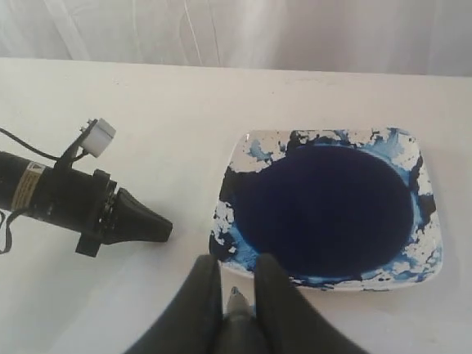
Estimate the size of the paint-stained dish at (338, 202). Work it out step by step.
Physical size ≈ 24.4 cm
Opposite edges: (216, 209), (436, 209)
Size in the image = 436 - 216 = 220 px
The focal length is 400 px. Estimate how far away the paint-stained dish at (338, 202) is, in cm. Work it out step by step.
Depth = focal length * physical size / size in the image = 400 * 24.4 / 220 = 44.4 cm
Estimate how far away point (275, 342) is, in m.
0.081
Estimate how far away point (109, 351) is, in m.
0.392
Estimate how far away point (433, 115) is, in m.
0.561
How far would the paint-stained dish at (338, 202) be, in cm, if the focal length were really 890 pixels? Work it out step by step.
Depth = focal length * physical size / size in the image = 890 * 24.4 / 220 = 98.7 cm
